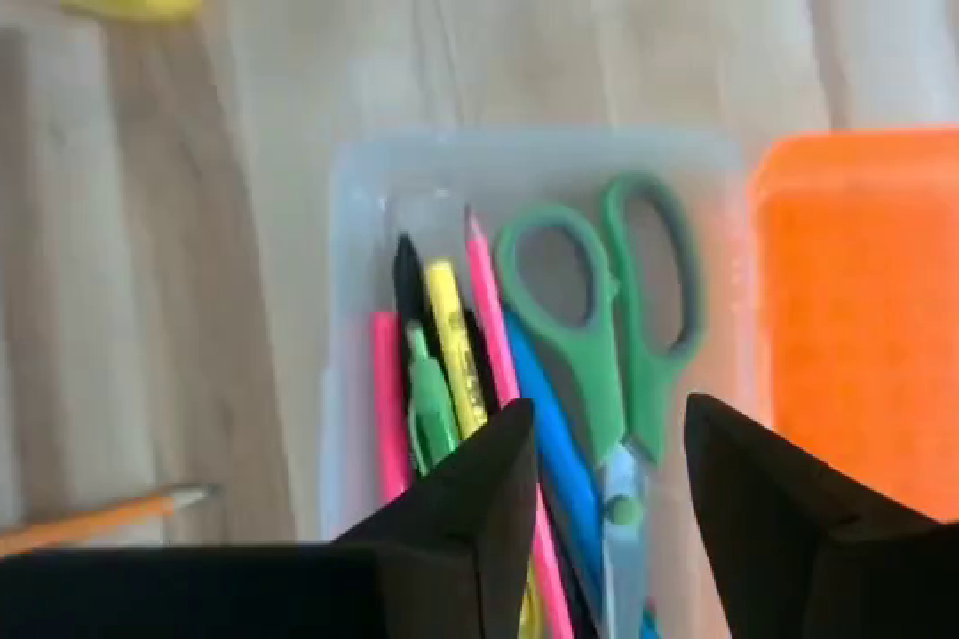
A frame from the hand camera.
What's the depth of the orange pencil near (x=64, y=531) in this frame, in mm? Roughly is fine.
Answer: 186 millimetres
Check whether the end effector's approach axis comes within 20 millimetres of the yellow pencil near (x=439, y=272).
Answer: nope
Please report the left/right offset of the green pen from the gripper. (in mm) Roughly is fine.
Answer: 49 millimetres to the left
